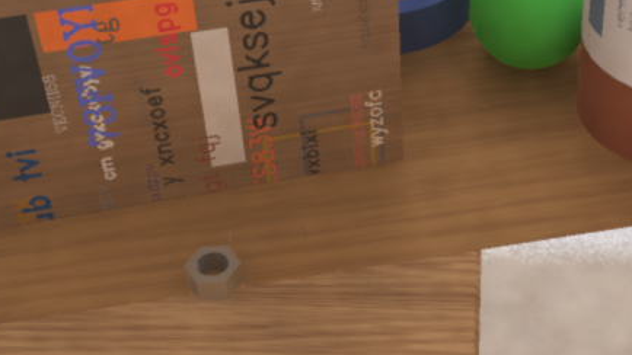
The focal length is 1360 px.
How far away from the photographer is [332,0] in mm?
524

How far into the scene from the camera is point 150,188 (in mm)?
572

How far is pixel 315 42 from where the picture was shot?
53.6 centimetres

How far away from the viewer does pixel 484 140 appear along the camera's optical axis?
0.593 m

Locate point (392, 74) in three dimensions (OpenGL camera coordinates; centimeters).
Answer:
(3.1, 4.2, -55.4)

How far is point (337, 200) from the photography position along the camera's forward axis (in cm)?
57.1

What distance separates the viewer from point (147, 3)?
51.0cm

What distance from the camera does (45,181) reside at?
0.559m

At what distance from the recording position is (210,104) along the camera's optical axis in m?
0.547
